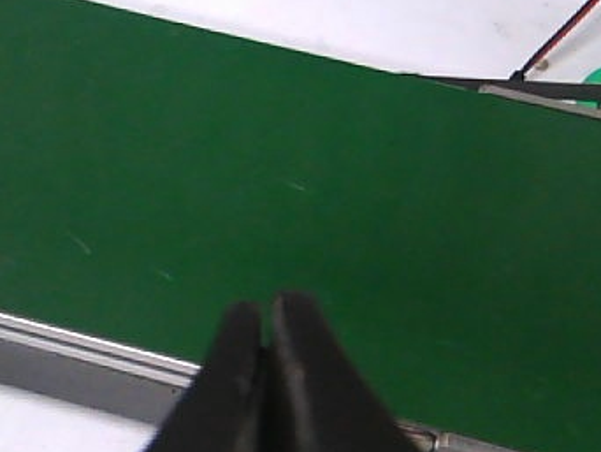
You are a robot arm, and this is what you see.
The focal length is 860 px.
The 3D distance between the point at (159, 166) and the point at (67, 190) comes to 3.5 centimetres.
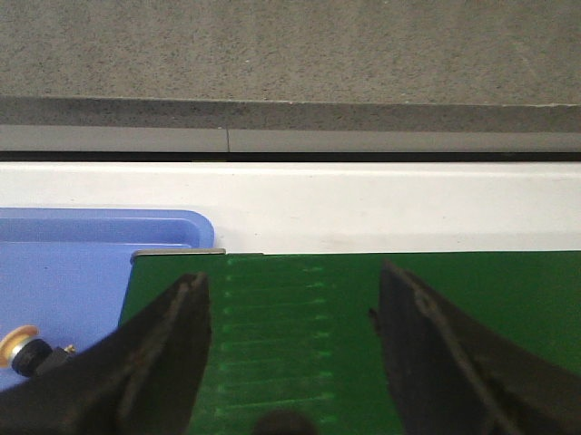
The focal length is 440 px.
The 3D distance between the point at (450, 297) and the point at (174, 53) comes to 41.7 centimetres.
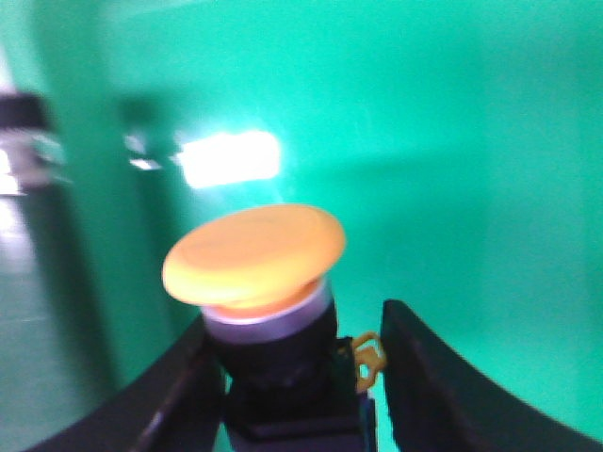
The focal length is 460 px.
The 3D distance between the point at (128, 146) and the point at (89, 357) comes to 8.1 centimetres.
